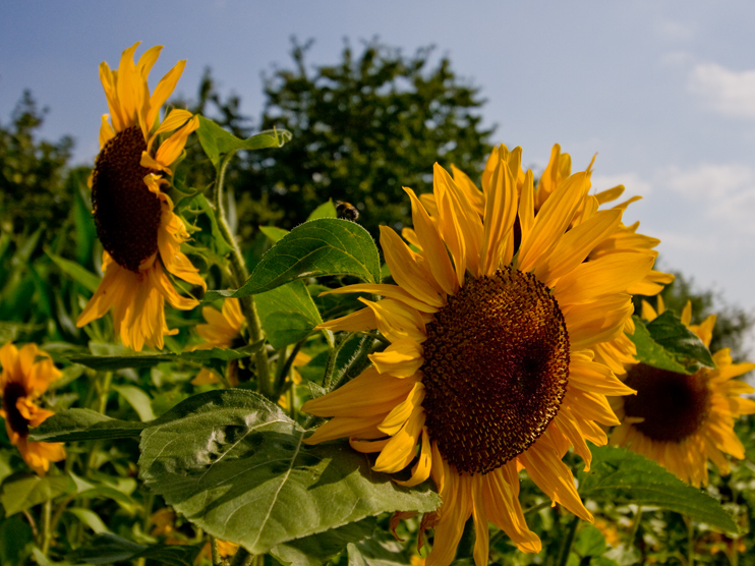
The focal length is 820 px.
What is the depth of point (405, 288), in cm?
46.1
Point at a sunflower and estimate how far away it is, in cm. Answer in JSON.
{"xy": [487, 350], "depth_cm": 49.1}
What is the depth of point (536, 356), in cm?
51.3
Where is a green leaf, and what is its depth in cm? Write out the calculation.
Pixel: (260, 472)
Opposite edges: (140, 444), (436, 507)
Apparent span = √((436 − 140)² + (507 − 444)²) = 303 px
Real span ≈ 14.5 cm
Depth = focal length × real span ÷ apparent span = 820 × 14.5 ÷ 303 = 39.2 cm
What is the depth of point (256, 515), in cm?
36.5
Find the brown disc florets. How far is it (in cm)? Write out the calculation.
Pixel: (495, 369)
Opposite edges: (468, 472), (519, 271)
Apparent span = √((519 − 468)² + (472 − 271)²) = 207 px
Real span ≈ 12.6 cm
Depth = focal length × real span ÷ apparent span = 820 × 12.6 ÷ 207 = 49.9 cm
